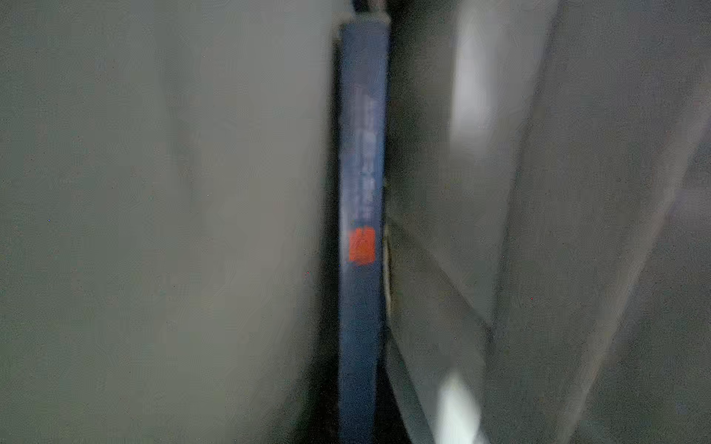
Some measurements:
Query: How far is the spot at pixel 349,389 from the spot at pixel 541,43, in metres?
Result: ~0.077 metres.
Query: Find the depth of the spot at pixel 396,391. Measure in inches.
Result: ~4.2 inches.
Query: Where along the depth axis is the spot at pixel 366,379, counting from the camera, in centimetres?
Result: ~6.1 centimetres.
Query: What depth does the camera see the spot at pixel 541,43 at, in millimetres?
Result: ~43 millimetres.
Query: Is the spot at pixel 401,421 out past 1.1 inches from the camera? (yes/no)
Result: Yes.
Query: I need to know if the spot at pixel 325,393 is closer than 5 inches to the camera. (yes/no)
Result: Yes.
